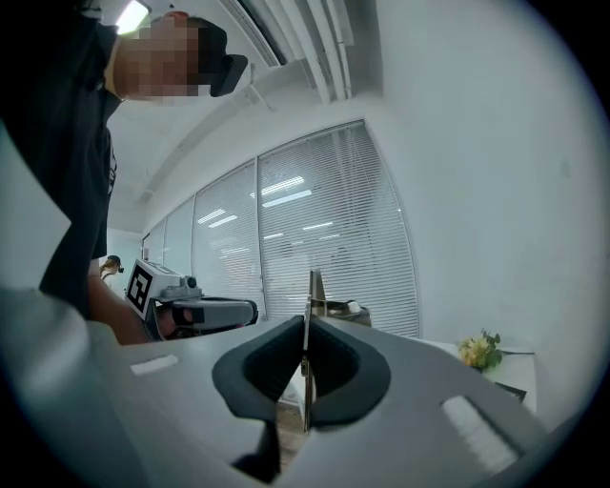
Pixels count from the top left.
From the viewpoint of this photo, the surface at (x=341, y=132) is 40.4 inches away.
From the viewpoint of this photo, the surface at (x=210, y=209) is 58.1 inches away.
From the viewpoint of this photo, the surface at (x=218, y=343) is 2.2 inches away.
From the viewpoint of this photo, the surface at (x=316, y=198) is 40.7 inches away.
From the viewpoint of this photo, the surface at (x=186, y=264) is 61.2 inches away.
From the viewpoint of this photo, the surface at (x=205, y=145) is 68.5 inches away.
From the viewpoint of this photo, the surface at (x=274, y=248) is 43.5 inches away.
